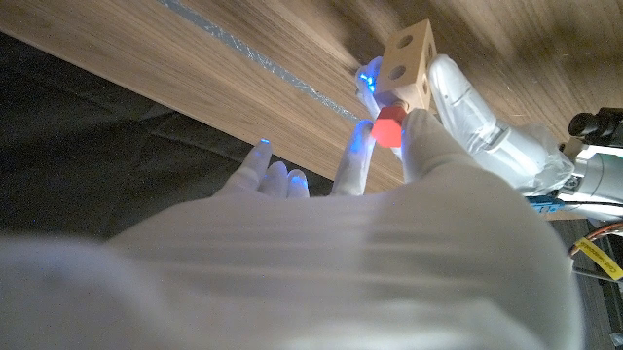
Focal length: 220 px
### Estimate depth: the surface at (229, 162). Round it. Tell me briefly.
The surface at (229, 162) sits 52 cm from the camera.

### Estimate depth: the surface at (202, 129). Round it. Tell me briefly.
The surface at (202, 129) sits 49 cm from the camera.

### Estimate depth: the surface at (203, 43). Round it. Tell me briefly.
The surface at (203, 43) sits 30 cm from the camera.

